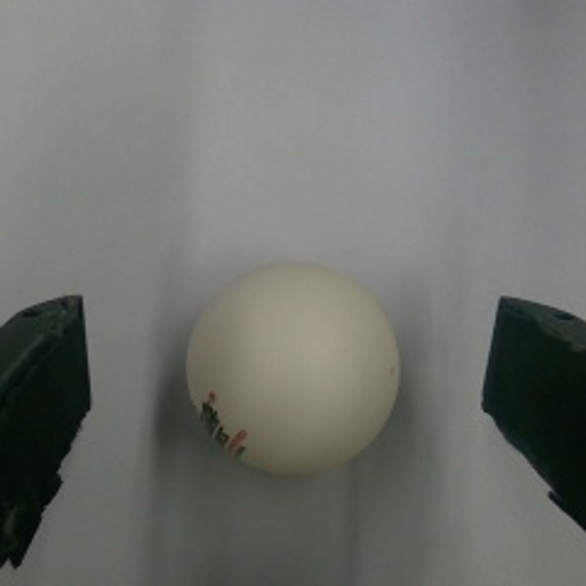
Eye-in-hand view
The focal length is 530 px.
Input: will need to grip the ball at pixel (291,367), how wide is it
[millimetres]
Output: Close to 40 mm.
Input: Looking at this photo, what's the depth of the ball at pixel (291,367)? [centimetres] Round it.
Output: It's about 9 cm away.
